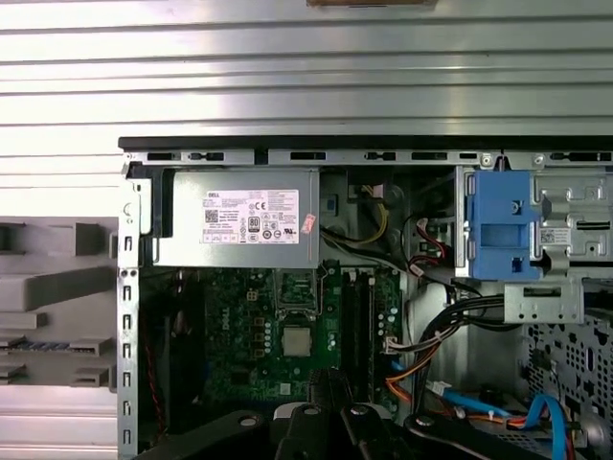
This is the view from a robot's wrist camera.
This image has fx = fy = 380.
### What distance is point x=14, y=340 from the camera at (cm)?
Maybe 45.2 cm.

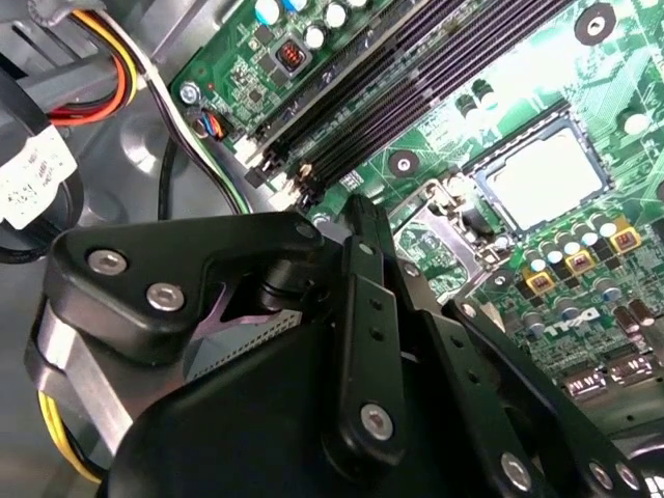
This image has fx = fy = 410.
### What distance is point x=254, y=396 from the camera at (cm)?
Maybe 6.8 cm.

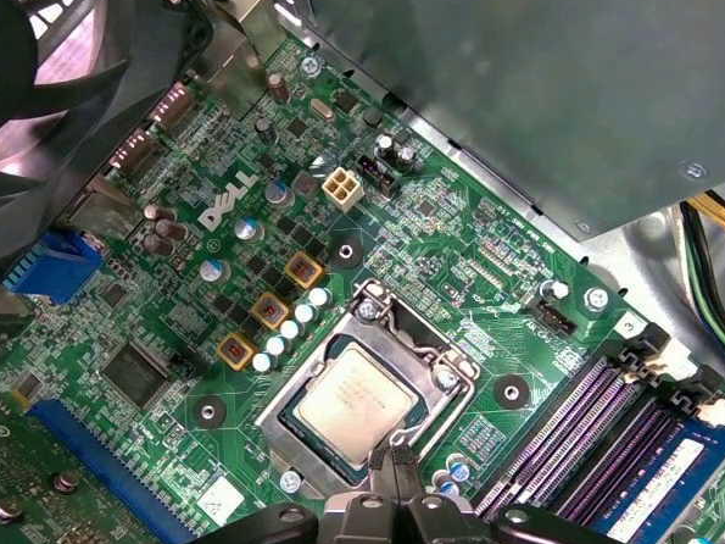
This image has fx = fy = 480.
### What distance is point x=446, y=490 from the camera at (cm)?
Maybe 15.8 cm.

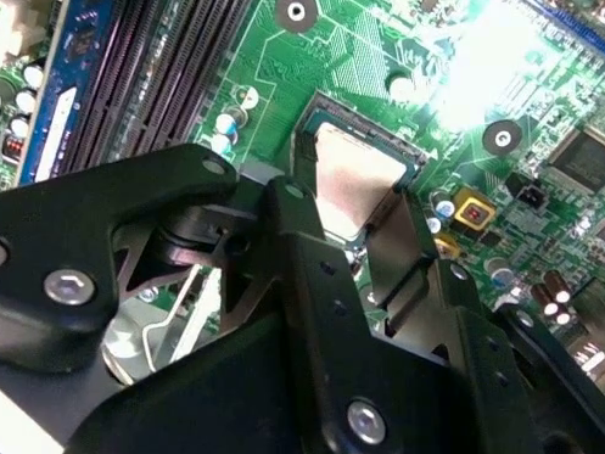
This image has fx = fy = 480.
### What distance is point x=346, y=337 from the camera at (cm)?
Maybe 7.7 cm.

